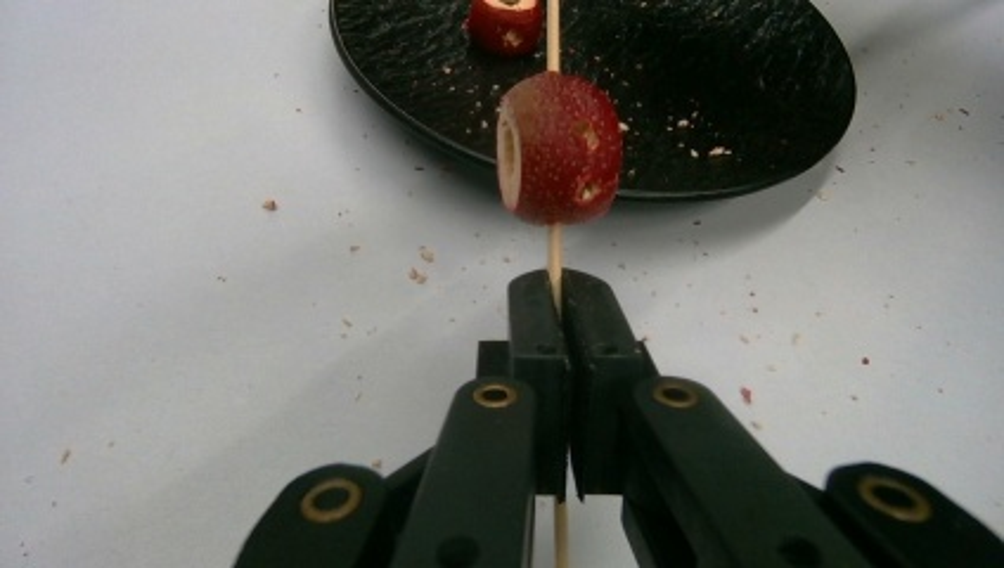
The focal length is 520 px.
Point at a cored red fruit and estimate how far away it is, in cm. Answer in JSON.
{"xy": [560, 152], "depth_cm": 7.9}
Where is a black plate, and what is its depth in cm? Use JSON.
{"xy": [723, 74], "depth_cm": 21.3}
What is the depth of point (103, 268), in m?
0.146
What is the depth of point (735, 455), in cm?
5.9
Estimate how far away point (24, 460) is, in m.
0.117
